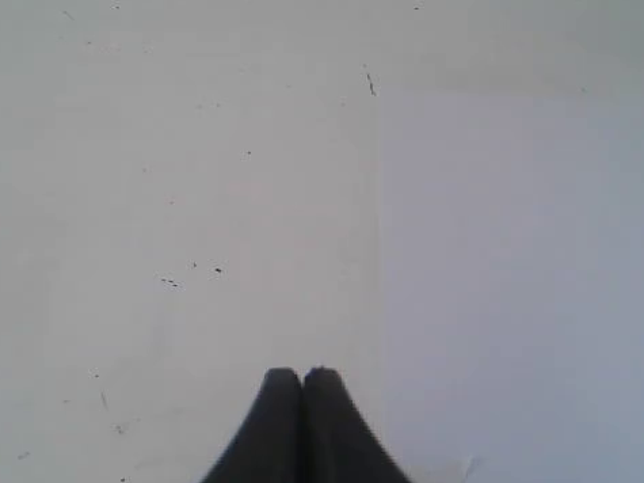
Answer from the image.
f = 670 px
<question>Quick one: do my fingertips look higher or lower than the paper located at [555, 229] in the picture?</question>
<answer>Lower</answer>
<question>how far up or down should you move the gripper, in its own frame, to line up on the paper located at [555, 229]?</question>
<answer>Down 4.6cm</answer>
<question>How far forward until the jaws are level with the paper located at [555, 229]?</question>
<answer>23.0cm</answer>
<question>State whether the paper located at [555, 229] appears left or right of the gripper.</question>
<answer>Right</answer>
